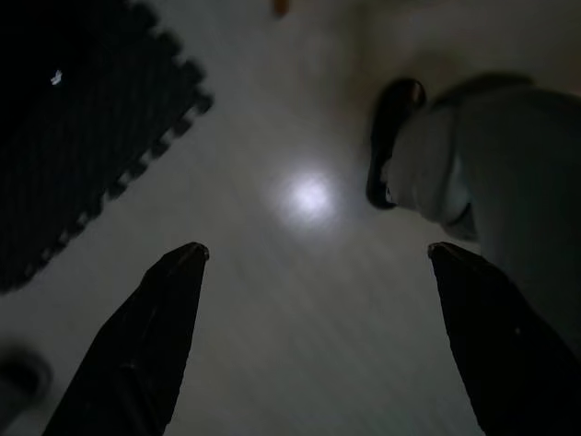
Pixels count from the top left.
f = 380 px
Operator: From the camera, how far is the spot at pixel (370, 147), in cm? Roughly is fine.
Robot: 58 cm from the camera.
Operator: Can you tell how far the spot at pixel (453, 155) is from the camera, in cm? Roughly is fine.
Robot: About 22 cm.
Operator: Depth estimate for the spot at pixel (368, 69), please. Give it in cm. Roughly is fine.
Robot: 55 cm from the camera.
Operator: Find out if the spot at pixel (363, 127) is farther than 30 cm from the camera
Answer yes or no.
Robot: yes
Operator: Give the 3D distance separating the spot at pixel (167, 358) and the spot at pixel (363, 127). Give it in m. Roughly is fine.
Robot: ~0.53 m
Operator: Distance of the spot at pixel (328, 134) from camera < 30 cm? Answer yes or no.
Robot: no
